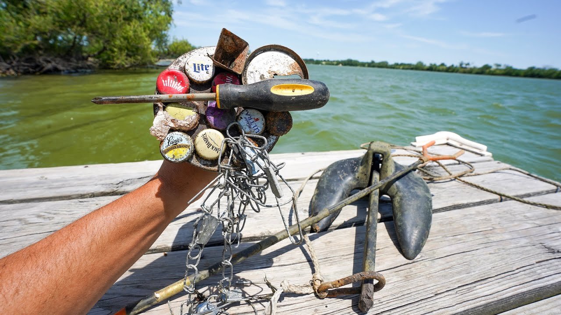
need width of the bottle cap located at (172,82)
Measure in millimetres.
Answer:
Roughly 31 millimetres.
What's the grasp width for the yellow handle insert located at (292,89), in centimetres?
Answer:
roughly 1.2 centimetres
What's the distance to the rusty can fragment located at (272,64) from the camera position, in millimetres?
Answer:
It's about 312 millimetres away.
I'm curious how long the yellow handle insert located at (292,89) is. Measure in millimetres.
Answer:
Estimated 38 millimetres.
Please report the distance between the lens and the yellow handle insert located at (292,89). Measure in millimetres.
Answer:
The depth is 286 millimetres.
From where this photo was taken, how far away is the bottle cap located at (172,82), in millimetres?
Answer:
That's 301 millimetres.
